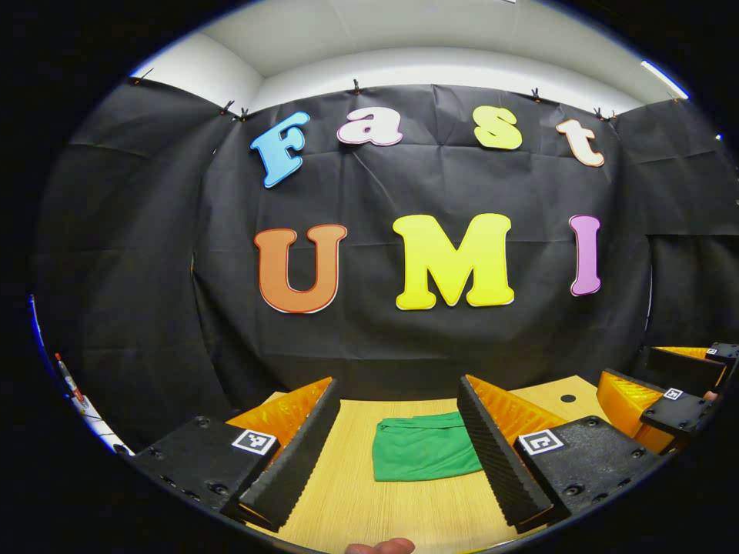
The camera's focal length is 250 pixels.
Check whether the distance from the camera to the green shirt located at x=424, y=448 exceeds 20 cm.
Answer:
yes
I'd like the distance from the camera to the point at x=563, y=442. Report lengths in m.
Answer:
approximately 0.043 m
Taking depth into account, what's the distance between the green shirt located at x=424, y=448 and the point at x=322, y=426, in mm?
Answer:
approximately 471 mm
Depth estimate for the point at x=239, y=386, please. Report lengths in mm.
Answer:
approximately 721 mm
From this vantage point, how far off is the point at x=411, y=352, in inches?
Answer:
approximately 25.5 in
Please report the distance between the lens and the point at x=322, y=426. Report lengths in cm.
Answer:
approximately 10.4 cm
